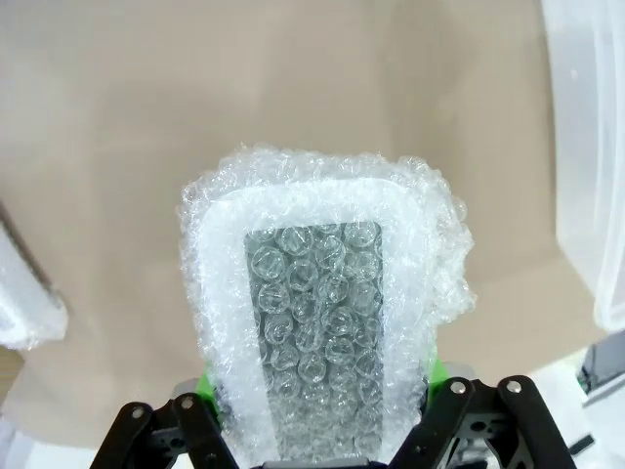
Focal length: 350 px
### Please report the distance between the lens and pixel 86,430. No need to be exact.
Roughly 41 centimeters.

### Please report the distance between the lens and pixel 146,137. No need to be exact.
Roughly 21 centimeters.

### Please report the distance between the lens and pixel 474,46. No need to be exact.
Roughly 19 centimeters.

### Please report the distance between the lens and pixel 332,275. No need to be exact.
Roughly 10 centimeters.

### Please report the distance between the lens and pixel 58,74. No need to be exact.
Roughly 18 centimeters.

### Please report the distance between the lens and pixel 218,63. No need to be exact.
Roughly 19 centimeters.

